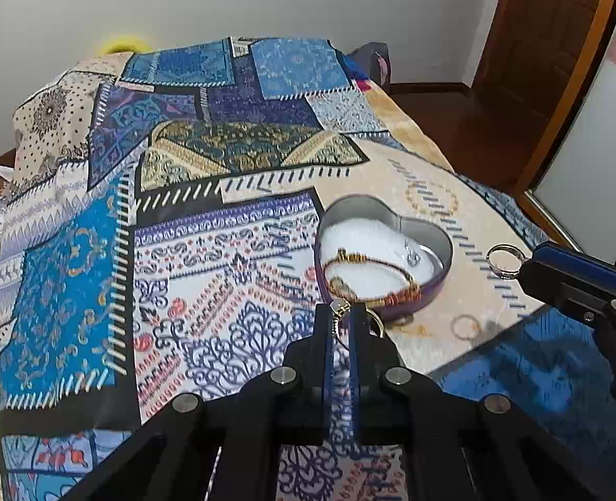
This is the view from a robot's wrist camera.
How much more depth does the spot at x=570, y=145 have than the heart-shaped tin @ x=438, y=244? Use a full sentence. From the viewpoint, the spot at x=570, y=145 is farther than the heart-shaped tin @ x=438, y=244 by approximately 59.9 cm.
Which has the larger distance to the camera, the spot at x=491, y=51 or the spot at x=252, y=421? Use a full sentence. Comparing how far the spot at x=491, y=51 and the spot at x=252, y=421 are from the camera, the farther is the spot at x=491, y=51.
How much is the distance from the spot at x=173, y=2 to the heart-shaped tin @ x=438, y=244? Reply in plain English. Straight-line distance, the spot at x=173, y=2 to the heart-shaped tin @ x=438, y=244: 135.3 cm.
